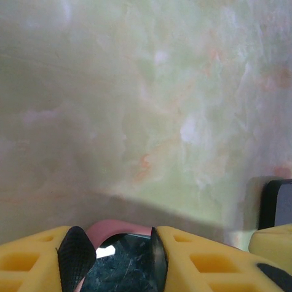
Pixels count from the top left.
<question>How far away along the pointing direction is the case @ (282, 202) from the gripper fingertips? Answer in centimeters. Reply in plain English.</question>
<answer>In the gripper's forward direction, the gap from the tips to the case @ (282, 202) measures 9.4 cm.</answer>
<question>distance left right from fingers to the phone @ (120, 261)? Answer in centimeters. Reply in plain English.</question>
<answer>Centering the tool tip on the phone @ (120, 261) calls for a sideways translation of 0.3 cm to the right.</answer>
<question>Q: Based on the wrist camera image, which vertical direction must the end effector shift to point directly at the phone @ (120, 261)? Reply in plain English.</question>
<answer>To point right at the phone @ (120, 261), the image-frame shift for the gripper is down.</answer>
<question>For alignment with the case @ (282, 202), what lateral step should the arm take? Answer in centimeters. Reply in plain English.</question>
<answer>Laterally, the case @ (282, 202) lies away from the gripper tips by 14.8 cm to the right.</answer>
